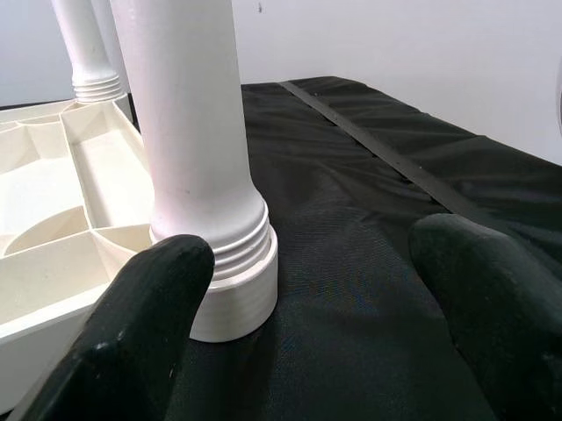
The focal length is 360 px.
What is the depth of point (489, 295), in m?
0.067
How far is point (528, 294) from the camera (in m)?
0.060
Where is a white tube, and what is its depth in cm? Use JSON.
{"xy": [178, 47], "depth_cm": 9.7}
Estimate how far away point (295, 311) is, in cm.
16.4
